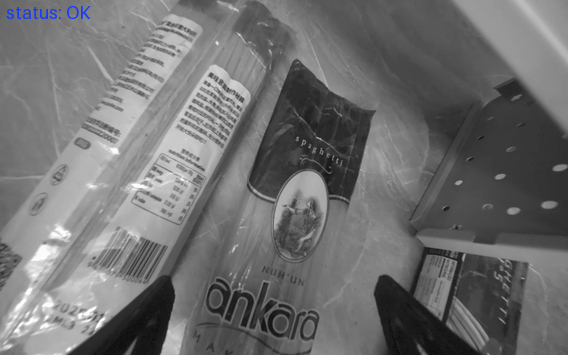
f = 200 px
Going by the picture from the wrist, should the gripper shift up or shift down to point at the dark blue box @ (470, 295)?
I'd say down.

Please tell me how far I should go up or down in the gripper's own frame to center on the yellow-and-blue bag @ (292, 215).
Move 0.007m up.

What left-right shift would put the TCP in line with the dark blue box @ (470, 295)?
0.138m to the right, roughly.

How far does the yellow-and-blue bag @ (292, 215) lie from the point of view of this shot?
It's about 0.127m away.

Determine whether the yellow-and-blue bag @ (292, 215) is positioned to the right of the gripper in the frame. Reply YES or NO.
YES

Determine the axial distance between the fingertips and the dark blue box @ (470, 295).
About 0.026m along the axis.

